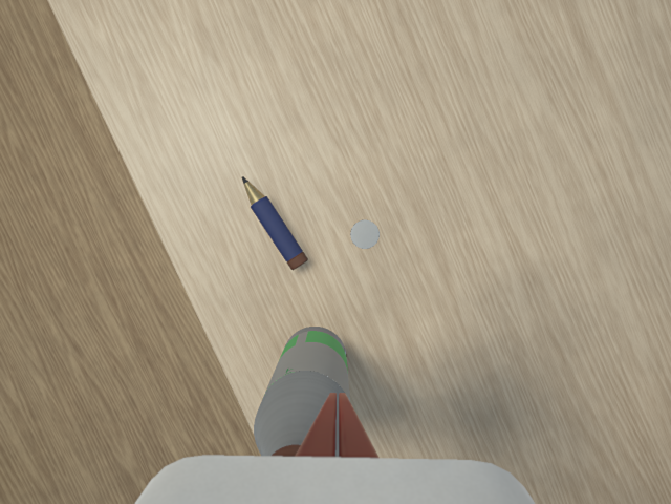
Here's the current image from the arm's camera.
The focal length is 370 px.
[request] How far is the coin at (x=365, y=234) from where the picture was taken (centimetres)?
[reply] 32.2 centimeters
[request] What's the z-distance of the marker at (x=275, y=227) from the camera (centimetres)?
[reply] 30.6 centimeters
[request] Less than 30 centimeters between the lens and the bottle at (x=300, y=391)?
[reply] Yes
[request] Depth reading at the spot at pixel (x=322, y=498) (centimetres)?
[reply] 6.6 centimeters
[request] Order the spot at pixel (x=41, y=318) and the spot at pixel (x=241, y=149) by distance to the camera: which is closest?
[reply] The spot at pixel (x=241, y=149)
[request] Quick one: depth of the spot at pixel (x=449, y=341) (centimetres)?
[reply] 33.0 centimeters
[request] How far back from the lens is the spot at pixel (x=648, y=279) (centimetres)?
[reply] 32.6 centimeters
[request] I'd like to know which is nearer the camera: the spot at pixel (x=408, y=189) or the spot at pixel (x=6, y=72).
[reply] The spot at pixel (x=408, y=189)
